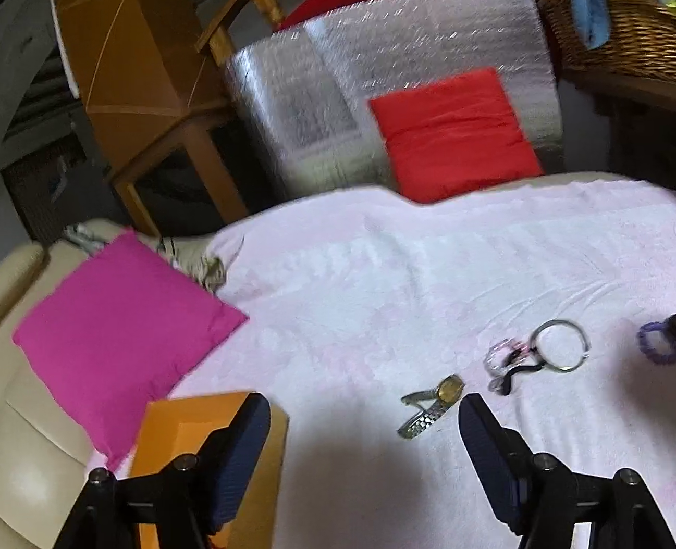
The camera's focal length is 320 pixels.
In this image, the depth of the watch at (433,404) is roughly 0.285 m.
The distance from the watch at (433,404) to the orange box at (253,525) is 0.209 m.
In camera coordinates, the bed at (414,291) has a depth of 0.438 m.
